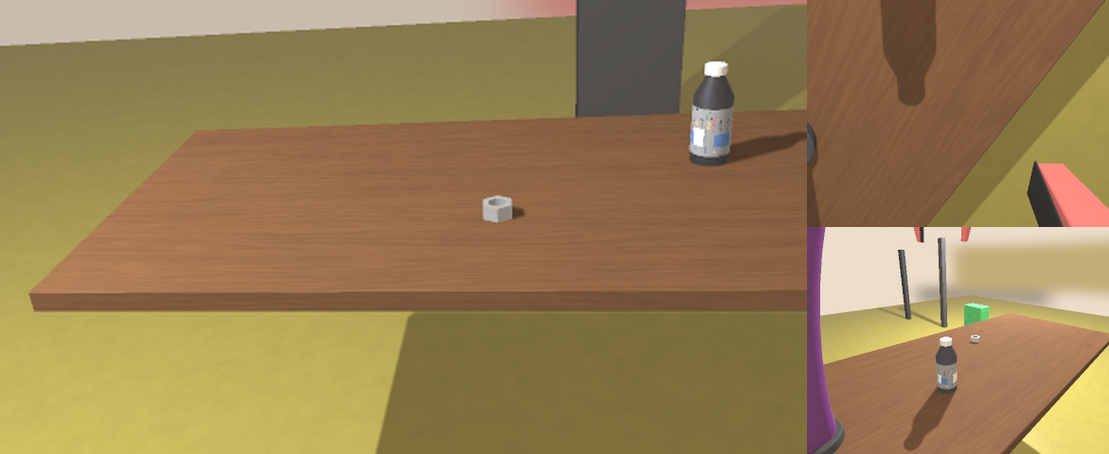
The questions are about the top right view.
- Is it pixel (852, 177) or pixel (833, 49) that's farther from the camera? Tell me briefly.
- For pixel (852, 177) versus pixel (833, 49), the deeper object is pixel (852, 177).
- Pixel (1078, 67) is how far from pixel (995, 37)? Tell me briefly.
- The Euclidean distance from pixel (995, 37) to pixel (1078, 67) measures 90.3 centimetres.
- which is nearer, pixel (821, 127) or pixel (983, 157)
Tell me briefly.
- Pixel (821, 127) and pixel (983, 157) differ in depth, and the closer of them is pixel (821, 127).
